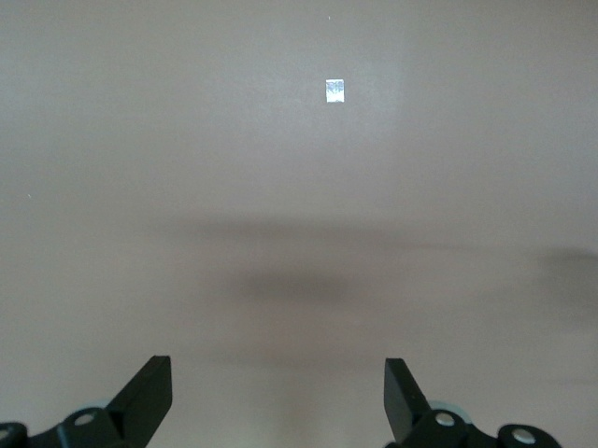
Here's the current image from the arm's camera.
**Depth estimate for the surface at x=505, y=70, please.**
about 19.3 in

**What distance separates the surface at x=505, y=70 from the surface at x=377, y=221?**
about 10.5 in

**Do you think the surface at x=260, y=431 or the surface at x=21, y=31 is closer to the camera?**
the surface at x=21, y=31

**Hey, which is nearer the camera, the surface at x=377, y=221 or the surface at x=407, y=391?**
the surface at x=407, y=391

**Where along the depth axis is the surface at x=314, y=151, counting from the camera?**
about 20.4 in

**Say whether the surface at x=80, y=63 is located less than 40 in from the camera that shot this.**
yes

